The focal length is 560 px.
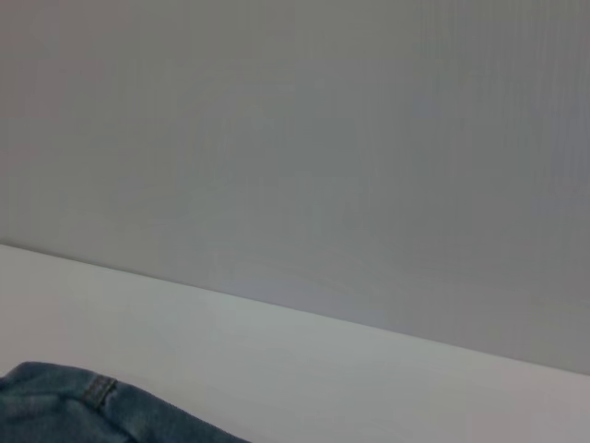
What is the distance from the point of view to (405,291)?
395mm

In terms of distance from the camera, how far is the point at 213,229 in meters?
0.448

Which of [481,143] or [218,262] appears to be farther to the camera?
[218,262]

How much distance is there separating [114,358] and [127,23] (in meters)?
0.242

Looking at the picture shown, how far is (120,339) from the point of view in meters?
0.440

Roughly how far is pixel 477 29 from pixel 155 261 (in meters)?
0.332

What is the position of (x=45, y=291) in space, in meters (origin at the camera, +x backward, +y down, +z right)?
(-0.516, 0.062, -0.234)

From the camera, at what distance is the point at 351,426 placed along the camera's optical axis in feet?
1.110

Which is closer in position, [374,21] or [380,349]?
[374,21]

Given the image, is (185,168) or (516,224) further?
(185,168)

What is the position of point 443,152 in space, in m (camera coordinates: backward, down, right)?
(-0.337, -0.042, 0.086)

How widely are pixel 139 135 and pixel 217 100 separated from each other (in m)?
0.083

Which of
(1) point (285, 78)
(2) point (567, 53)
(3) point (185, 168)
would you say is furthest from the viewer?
(3) point (185, 168)

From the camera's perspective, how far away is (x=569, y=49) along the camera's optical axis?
28.6cm

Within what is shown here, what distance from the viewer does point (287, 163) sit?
38.8 cm

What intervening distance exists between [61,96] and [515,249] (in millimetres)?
361

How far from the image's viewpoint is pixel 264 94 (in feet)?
1.218

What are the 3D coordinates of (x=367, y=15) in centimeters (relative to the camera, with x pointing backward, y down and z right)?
(-32.0, -11.8, 3.8)

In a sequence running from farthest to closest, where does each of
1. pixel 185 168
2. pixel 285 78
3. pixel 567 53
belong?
1. pixel 185 168
2. pixel 285 78
3. pixel 567 53

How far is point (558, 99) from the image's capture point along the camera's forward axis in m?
0.298

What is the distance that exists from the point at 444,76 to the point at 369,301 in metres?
0.174

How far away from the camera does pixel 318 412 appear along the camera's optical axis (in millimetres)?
352

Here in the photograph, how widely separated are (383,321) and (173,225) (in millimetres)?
189
